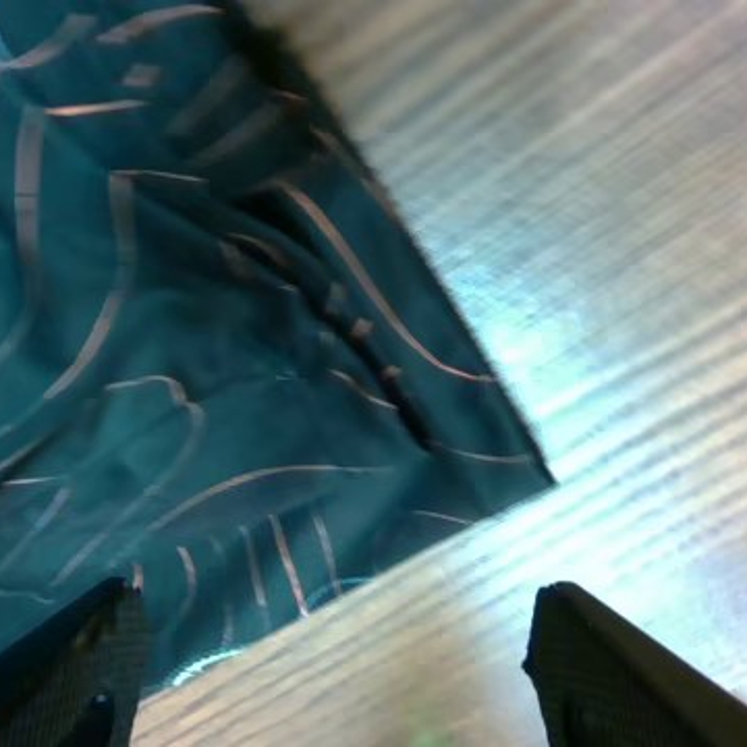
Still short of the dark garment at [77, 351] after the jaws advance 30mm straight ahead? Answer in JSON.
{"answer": true}
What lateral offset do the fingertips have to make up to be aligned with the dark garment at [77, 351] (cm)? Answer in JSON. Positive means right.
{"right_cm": -5.8}
